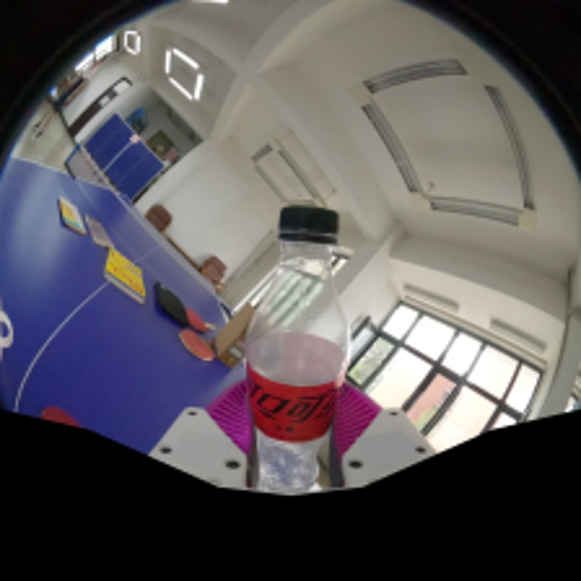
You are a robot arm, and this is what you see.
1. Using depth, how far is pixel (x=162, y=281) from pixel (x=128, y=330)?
~0.66 m
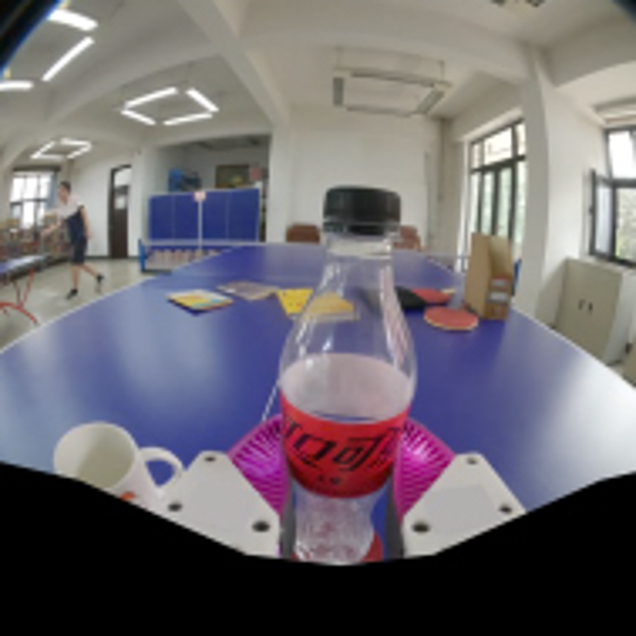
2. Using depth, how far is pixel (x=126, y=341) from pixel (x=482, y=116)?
~5.76 m
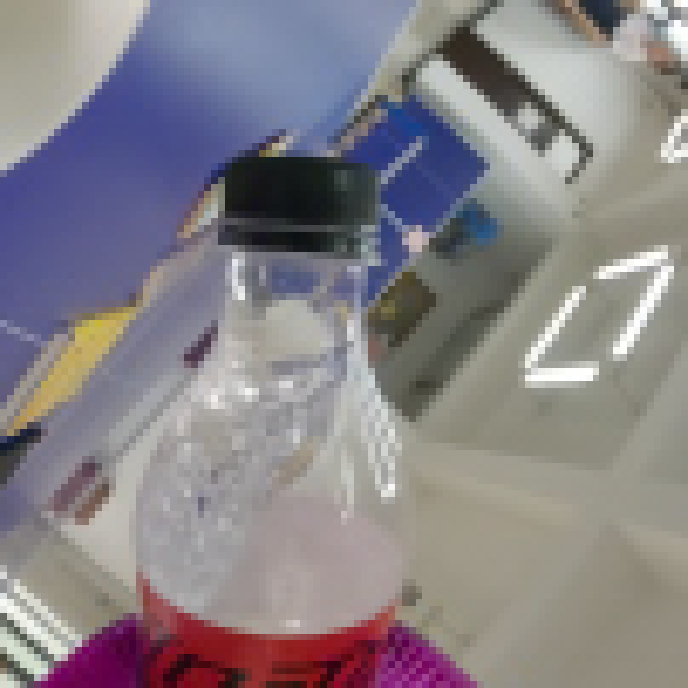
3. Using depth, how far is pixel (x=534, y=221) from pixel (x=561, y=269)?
~0.95 m
